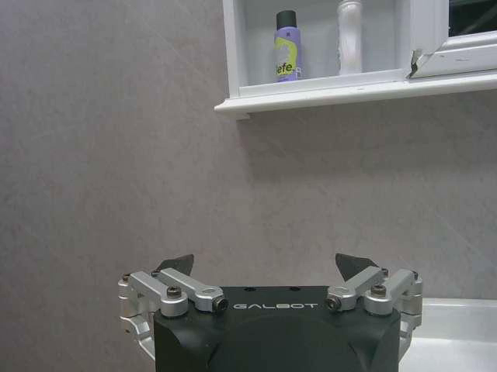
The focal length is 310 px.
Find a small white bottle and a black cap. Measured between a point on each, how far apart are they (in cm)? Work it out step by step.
Small white bottle: pixel (351, 21), depth ~ 47.2 cm
Black cap: pixel (287, 17), depth ~ 49.4 cm
Offset in the image plane ~ 9.8 cm
Depth offset = 49.4 - 47.2 = 2.2 cm
Total distance = sqrt(offset in the image plane**2 + depth offset**2) = sqrt(9.8**2 + 2.2**2) = 10.0 cm
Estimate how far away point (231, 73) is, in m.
0.495
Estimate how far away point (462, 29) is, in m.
0.450
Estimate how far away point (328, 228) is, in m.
0.591
